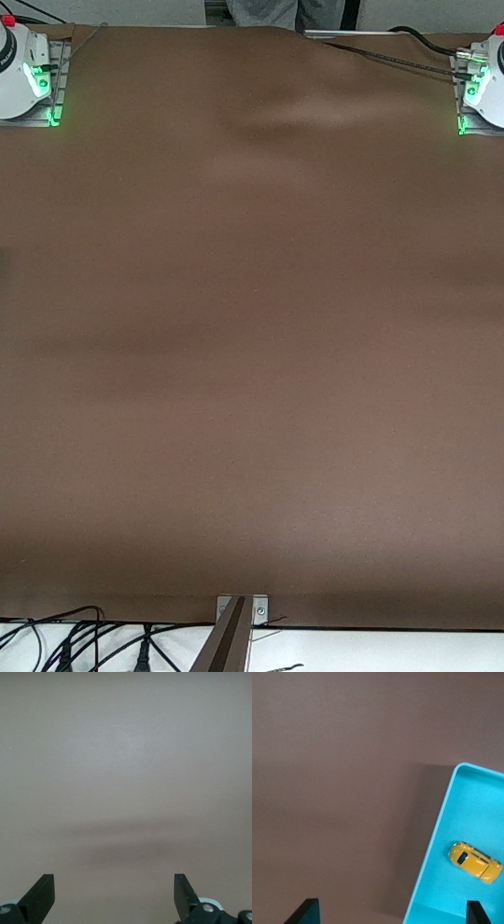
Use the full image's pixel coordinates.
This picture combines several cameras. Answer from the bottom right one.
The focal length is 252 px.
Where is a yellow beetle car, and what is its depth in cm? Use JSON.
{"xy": [475, 862], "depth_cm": 46.7}
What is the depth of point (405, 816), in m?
0.491
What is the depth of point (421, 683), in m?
0.431
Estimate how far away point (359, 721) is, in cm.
45.3
